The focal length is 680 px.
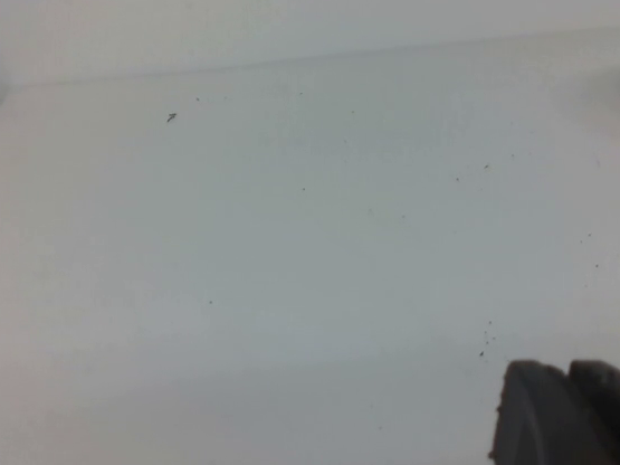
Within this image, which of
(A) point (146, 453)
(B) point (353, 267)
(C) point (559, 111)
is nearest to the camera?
(A) point (146, 453)

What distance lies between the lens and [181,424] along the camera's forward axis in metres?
0.30

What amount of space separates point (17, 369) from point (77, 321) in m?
0.04

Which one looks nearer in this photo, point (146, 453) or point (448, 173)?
point (146, 453)

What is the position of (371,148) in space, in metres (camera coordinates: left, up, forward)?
(-0.043, 0.059, 0.477)

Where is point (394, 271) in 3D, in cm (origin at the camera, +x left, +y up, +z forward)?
(-4.7, -2.1, 37.3)

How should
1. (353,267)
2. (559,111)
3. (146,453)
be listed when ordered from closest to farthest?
1. (146,453)
2. (353,267)
3. (559,111)

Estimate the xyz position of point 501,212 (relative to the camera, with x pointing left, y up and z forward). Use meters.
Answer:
(-0.115, 0.012, 0.410)

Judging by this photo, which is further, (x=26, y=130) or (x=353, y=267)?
(x=26, y=130)

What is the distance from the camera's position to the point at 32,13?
54.5 cm

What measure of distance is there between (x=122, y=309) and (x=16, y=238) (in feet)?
0.34

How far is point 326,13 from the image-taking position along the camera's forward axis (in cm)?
56.7

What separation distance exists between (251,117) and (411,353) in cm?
26.3

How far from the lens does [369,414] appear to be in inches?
11.68

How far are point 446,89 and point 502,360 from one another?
283 mm

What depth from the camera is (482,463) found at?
275 millimetres

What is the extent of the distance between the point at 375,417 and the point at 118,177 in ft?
0.85

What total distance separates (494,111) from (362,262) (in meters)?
0.20

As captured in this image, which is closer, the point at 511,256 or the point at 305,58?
the point at 511,256

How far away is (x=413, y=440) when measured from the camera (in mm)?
285

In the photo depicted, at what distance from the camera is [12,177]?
0.47 m

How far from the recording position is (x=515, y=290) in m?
0.36

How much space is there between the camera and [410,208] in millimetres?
419
